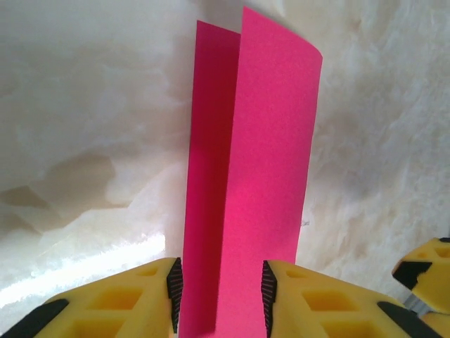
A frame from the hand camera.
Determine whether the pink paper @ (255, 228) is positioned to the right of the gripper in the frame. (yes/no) Yes.
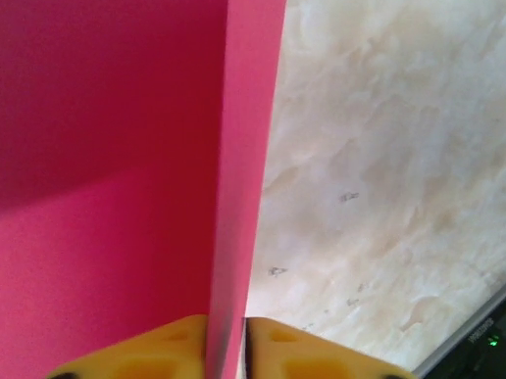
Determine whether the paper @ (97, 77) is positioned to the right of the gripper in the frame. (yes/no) No.
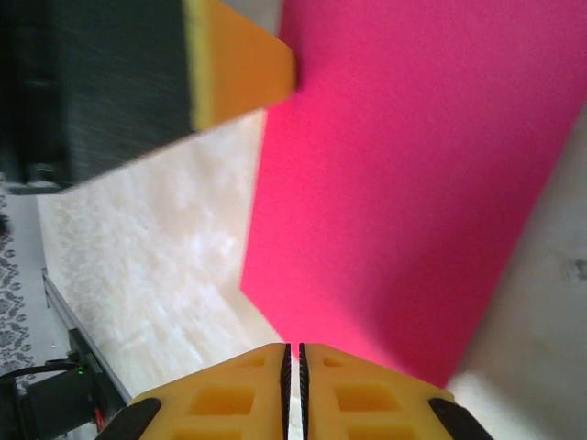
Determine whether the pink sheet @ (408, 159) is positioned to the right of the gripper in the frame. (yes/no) Yes.
